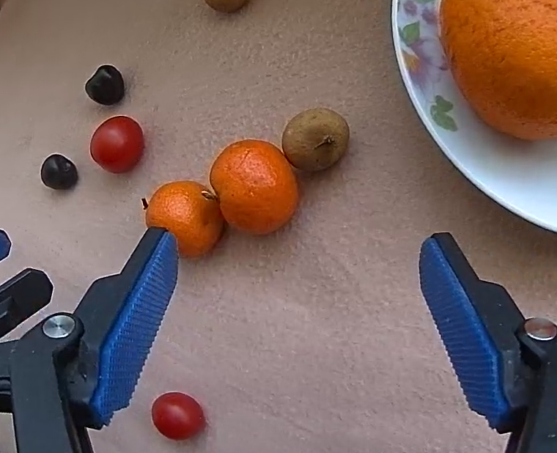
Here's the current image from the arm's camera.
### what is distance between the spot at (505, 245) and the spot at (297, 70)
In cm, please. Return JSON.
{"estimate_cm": 11.9}

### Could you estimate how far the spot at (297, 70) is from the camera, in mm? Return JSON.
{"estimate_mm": 198}

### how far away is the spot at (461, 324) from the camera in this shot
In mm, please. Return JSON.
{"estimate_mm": 86}

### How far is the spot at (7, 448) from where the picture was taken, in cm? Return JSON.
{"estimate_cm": 25.9}

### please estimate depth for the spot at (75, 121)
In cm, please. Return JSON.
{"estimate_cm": 26.3}

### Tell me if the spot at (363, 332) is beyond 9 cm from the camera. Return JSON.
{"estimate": true}

